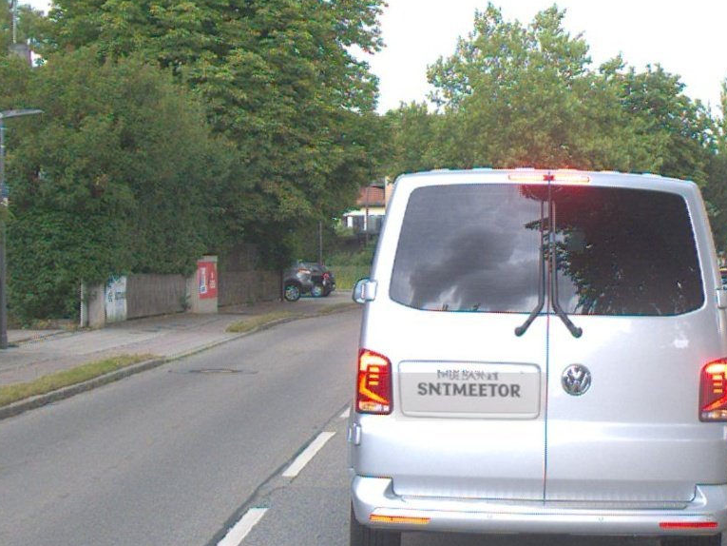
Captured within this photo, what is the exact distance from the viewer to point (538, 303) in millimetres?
6904

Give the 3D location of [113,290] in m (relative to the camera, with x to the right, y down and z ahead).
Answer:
(-5.52, 0.36, 34.58)

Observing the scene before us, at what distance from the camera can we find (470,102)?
261 feet

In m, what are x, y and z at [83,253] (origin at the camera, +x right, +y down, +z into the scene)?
(-5.95, -0.40, 33.20)

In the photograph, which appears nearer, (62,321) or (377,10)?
(62,321)

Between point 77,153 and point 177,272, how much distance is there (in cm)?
945

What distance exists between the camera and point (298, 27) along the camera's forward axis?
151 ft

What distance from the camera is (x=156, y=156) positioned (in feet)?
110

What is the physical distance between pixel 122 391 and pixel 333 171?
2865 cm

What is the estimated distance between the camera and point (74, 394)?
18.3 metres

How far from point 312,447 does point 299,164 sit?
108 ft

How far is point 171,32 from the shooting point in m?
44.4

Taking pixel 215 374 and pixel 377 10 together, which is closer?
pixel 215 374

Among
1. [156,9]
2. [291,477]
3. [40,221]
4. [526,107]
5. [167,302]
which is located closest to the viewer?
[291,477]

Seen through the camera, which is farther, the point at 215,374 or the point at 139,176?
the point at 139,176

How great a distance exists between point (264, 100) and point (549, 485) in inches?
1546

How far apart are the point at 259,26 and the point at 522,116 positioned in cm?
3322

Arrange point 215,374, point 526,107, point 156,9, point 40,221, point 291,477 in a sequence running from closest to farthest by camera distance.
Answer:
point 291,477
point 215,374
point 40,221
point 156,9
point 526,107

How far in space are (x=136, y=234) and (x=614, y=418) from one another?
30.2 m

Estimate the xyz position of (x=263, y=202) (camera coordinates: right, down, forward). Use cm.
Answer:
(-293, -201, 4581)

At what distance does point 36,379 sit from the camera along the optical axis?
19.7 m

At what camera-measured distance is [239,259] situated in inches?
1972

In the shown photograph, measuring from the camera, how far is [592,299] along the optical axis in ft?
22.7
